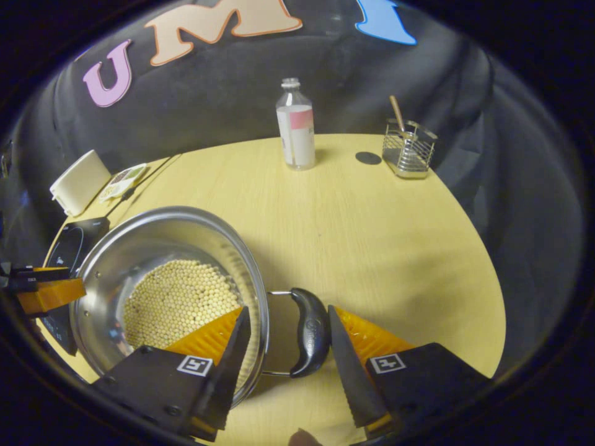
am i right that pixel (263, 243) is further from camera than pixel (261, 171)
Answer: no
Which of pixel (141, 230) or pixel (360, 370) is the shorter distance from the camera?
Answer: pixel (360, 370)
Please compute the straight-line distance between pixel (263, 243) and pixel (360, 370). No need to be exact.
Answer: 0.21 metres
